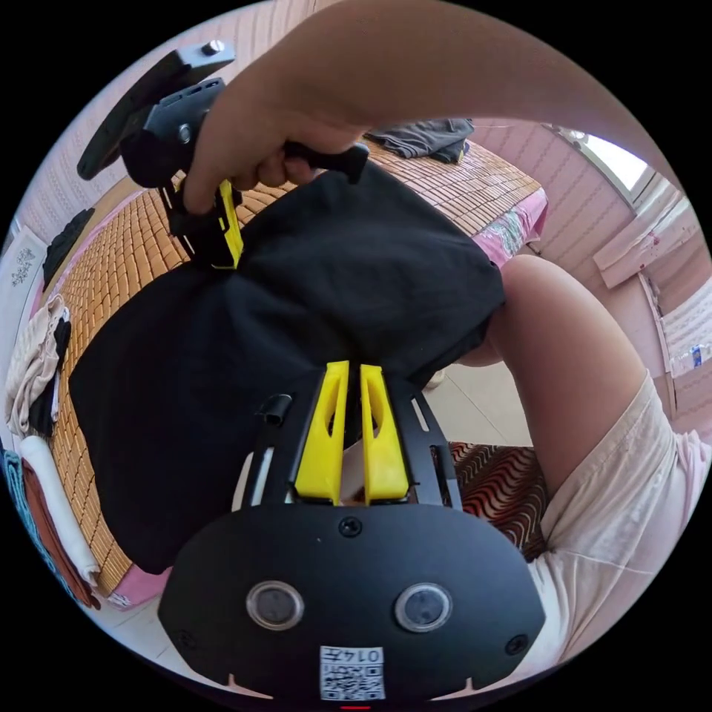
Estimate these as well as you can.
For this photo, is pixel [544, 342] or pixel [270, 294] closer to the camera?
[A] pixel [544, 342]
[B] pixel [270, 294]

B

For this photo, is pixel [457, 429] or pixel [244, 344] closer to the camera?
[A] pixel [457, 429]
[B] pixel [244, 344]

B

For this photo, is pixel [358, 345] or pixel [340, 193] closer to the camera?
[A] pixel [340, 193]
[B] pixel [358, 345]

B

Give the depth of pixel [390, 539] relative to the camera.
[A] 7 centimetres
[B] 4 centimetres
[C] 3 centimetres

B

